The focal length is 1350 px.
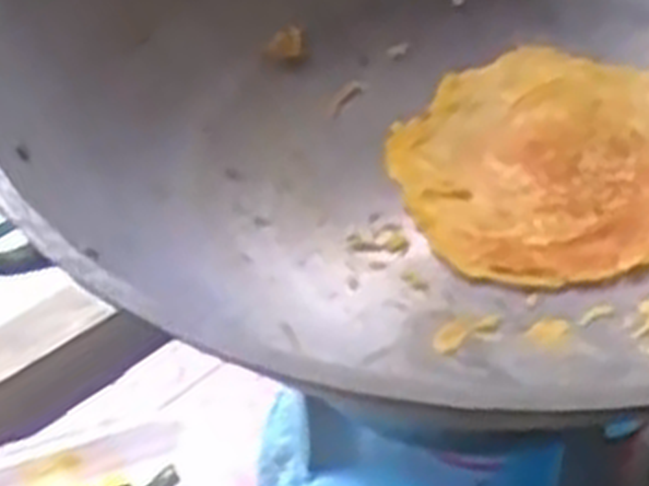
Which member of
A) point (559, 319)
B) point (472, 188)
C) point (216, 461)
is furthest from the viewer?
point (216, 461)

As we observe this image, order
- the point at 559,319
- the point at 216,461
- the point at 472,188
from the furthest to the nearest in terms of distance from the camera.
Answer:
1. the point at 216,461
2. the point at 472,188
3. the point at 559,319

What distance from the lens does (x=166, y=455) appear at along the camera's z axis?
948mm

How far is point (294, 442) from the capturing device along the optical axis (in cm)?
78.7

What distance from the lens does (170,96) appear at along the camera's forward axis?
2.215 feet

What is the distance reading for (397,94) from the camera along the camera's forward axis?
72.5cm

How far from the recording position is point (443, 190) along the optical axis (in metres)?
0.67

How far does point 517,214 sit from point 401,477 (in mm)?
183

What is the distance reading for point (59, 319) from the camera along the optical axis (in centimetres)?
109.4

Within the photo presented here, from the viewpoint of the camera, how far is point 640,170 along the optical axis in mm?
667

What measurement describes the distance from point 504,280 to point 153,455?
0.40 meters

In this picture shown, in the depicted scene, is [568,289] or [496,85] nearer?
[568,289]

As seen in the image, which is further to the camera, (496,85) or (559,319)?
(496,85)

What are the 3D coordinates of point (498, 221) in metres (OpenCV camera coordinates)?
(0.083, -0.010, 0.643)

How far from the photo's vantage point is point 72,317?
1101 millimetres

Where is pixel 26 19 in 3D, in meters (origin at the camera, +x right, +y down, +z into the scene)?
(-0.136, -0.103, 0.626)

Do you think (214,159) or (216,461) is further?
(216,461)

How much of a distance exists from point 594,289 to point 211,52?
233 millimetres

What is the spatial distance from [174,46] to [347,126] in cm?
9.9

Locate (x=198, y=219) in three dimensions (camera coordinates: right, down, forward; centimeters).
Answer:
(-5.9, -1.1, 64.2)

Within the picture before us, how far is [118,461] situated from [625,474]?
36.7cm

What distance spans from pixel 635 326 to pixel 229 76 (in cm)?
25.0

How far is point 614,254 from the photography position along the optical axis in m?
0.63
